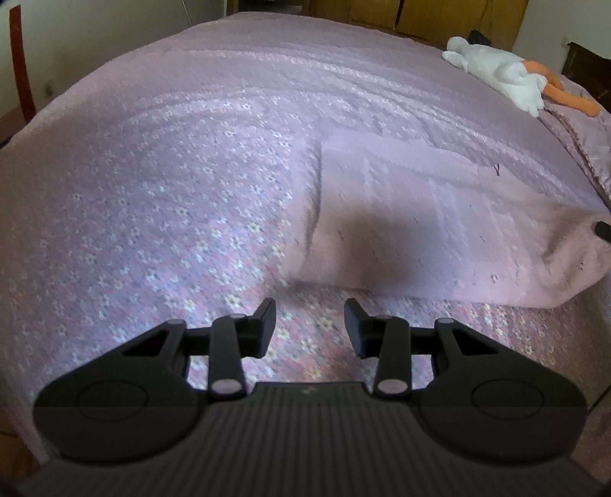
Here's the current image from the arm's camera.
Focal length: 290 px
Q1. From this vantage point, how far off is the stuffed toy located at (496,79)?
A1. 77.7 centimetres

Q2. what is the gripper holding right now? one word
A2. nothing

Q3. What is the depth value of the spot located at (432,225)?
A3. 25.4 centimetres

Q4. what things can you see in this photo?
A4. there's a bed with a floral cover, a pale pink cloth, a white and orange plush toy, some wooden furniture and a black gripper.

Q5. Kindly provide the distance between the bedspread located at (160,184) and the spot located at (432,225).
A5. 27.2 centimetres

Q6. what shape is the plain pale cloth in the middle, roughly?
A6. it's roughly a long, uneven rectangle.

